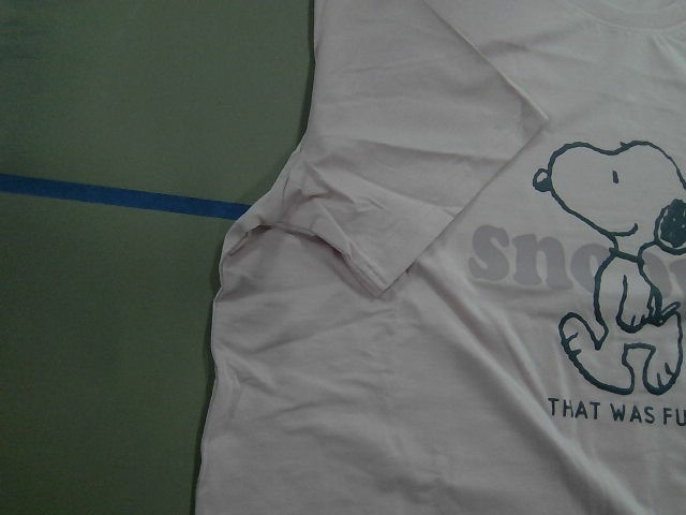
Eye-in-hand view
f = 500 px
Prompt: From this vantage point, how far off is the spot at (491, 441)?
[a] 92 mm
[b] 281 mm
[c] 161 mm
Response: b

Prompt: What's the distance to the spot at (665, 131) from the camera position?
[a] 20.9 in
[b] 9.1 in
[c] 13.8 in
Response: c

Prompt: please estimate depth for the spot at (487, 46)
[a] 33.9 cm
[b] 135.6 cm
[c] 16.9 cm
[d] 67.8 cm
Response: a

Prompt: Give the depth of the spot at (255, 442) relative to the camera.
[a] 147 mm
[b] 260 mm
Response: b

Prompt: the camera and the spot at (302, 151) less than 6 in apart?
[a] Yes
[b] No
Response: b

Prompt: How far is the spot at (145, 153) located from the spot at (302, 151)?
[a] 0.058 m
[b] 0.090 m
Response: b

